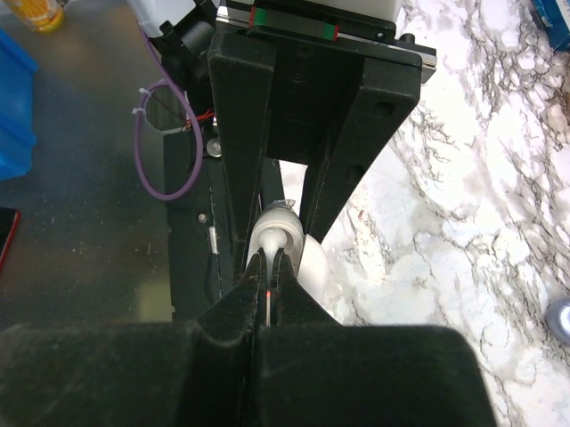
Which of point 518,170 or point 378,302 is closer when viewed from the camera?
point 378,302

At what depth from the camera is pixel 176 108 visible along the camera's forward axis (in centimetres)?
51.0

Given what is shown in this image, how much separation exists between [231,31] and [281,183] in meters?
0.350

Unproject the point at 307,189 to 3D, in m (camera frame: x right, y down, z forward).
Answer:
(0.010, -0.013, 0.174)

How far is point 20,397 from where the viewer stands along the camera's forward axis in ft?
0.099

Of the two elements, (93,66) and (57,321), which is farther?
(93,66)

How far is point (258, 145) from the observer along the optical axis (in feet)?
0.451

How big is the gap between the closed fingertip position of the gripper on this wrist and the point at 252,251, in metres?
0.013

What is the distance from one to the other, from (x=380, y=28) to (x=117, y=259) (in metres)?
0.435

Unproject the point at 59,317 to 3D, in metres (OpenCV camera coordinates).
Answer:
(-0.288, 0.129, 0.436)

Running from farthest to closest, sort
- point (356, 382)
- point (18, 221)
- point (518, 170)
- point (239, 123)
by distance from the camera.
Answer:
point (18, 221), point (518, 170), point (239, 123), point (356, 382)

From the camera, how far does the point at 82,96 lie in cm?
53.4

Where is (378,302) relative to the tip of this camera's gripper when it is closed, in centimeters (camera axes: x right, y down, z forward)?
(11.1, 8.2, 25.5)

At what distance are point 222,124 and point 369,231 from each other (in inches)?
12.96

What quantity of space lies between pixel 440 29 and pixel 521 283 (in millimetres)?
370

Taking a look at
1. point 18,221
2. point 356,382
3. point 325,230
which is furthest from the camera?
point 18,221

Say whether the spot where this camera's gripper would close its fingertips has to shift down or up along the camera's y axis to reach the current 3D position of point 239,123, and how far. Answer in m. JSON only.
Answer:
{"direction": "up", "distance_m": 0.054}

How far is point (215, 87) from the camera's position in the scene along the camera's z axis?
0.388ft

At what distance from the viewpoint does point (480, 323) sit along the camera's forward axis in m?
0.386

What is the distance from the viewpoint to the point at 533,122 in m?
0.450

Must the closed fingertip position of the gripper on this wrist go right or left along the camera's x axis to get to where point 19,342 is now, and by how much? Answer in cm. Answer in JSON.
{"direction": "left", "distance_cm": 2.0}

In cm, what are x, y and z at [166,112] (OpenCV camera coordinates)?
(-17.6, -15.1, 51.0)

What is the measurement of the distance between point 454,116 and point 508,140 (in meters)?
0.074

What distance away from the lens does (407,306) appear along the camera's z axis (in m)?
0.400

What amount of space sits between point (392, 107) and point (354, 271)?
32.0 centimetres

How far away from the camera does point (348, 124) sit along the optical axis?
0.416 feet
